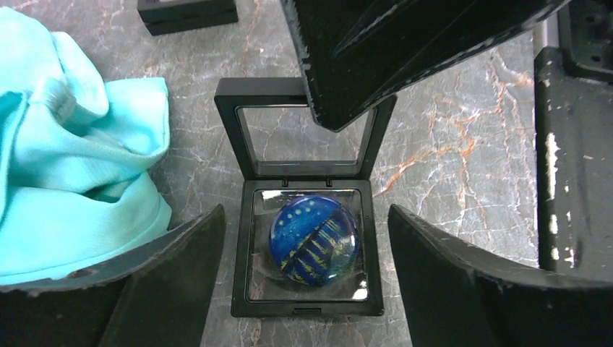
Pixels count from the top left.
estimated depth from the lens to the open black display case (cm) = 15
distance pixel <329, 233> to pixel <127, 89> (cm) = 16
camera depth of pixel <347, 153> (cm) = 19
